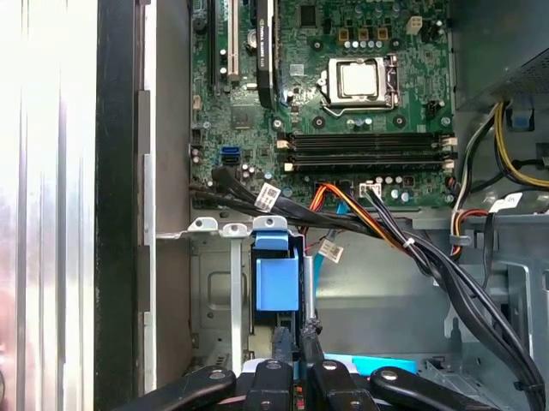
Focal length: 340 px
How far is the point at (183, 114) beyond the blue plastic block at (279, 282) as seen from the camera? By about 119 mm.
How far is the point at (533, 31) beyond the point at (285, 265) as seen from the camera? By about 52 mm.
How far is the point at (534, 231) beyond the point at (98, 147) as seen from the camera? By about 57 mm.
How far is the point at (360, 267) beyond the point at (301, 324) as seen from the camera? By about 149 mm.
